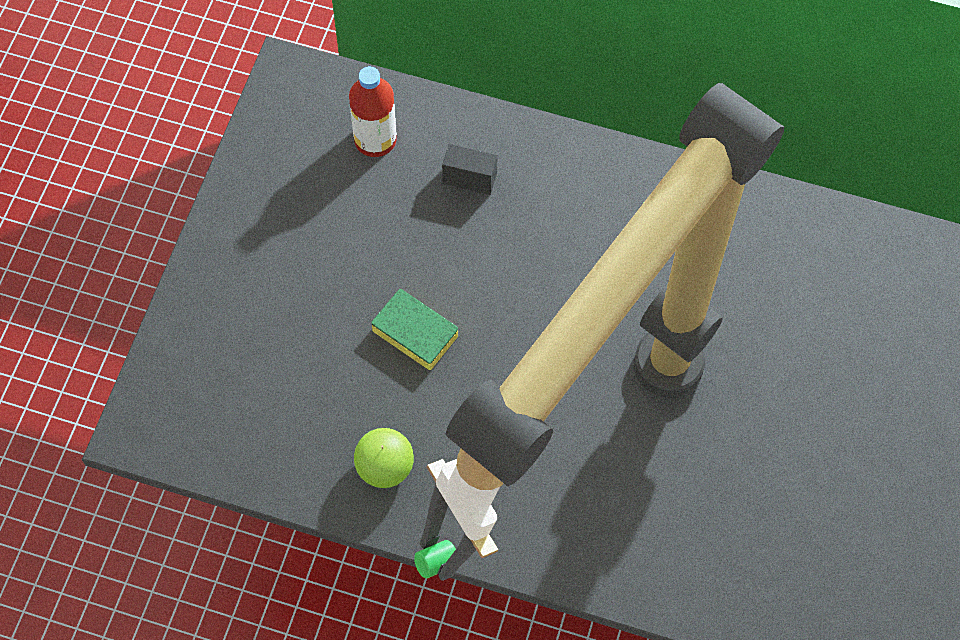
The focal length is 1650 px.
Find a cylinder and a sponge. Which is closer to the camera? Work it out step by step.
Cylinder: at (433, 558), depth ~ 194.0 cm
Sponge: at (415, 329), depth ~ 239.8 cm
Compare the depths: 194.0 < 239.8
Answer: cylinder
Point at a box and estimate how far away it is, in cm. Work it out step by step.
Pixel: (469, 169)
Edge pixels: (443, 163), (495, 175)
Size in pixels = sqrt((495 - 443)**2 + (175 - 163)**2) = 53 px
True size ~ 8.0 cm
Distance = focal length * true size / size in pixels = 1650 * 8.0 / 53 = 249.1 cm
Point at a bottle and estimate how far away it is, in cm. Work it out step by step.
Pixel: (372, 114)
Edge pixels: (351, 113), (394, 110)
Size in pixels = sqrt((394 - 351)**2 + (113 - 110)**2) = 43 px
True size ~ 6.4 cm
Distance = focal length * true size / size in pixels = 1650 * 6.4 / 43 = 245.6 cm
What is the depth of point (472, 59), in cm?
304.7
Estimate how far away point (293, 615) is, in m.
2.87
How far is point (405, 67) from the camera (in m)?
3.14
